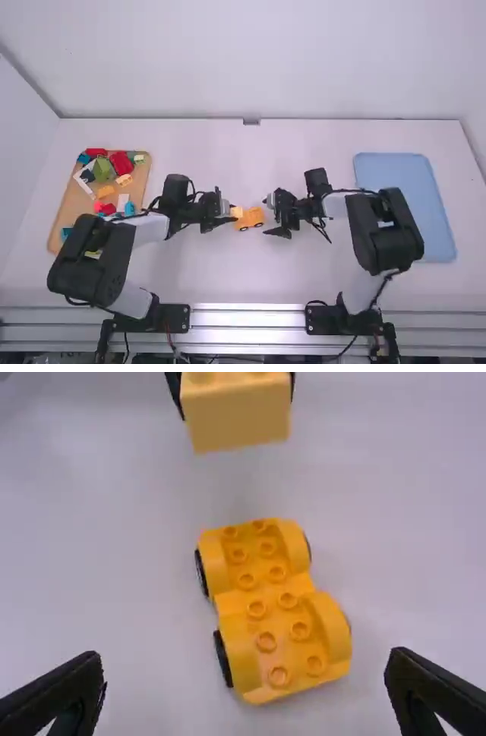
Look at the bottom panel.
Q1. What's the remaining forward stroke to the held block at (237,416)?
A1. About 2.8 centimetres, forward only.

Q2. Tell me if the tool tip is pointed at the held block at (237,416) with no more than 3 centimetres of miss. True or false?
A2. false

